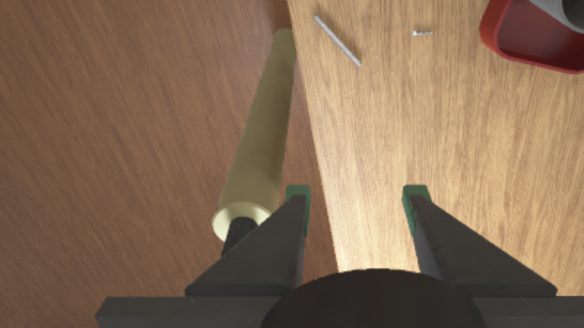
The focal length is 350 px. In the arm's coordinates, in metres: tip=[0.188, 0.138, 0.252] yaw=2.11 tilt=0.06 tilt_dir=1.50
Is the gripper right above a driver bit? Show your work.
Driver bit: at (336, 40)
Spot straight below the gripper: (328, 21)
Error right in the image ≈ 0.009 m
Error up in the image ≈ -0.020 m
Image right, in the arm's axes = (cos(yaw), sin(yaw)) = (cos(2.11), sin(2.11)) = (-0.513, 0.858)
Image up, in the arm's axes = (-sin(yaw), cos(yaw)) = (-0.858, -0.513)
Move = error right * image right + error up * image up = 0.009 * (-0.513, 0.858) + (-0.020) * (-0.858, -0.513) = (0.013, 0.018) m
Goal = tip + move = (0.188, 0.138) + (0.013, 0.018) = (0.201, 0.156) m
Distance to move = sqrt(0.013^2 + 0.018^2) = 0.022 m
Lined up (within 0.02 m)? 0.022 >= 0.02, so no
